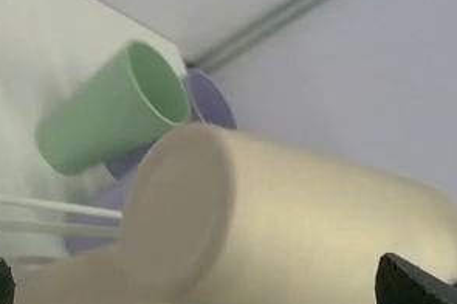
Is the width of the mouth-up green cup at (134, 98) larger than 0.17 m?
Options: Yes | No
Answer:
No
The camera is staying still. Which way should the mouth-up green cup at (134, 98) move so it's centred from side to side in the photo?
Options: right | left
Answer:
right
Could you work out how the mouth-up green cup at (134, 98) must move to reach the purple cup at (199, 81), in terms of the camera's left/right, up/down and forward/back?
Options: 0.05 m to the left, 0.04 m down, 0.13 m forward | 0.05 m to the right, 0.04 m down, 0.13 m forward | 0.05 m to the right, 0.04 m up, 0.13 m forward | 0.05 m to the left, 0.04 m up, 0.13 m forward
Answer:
0.05 m to the right, 0.04 m up, 0.13 m forward
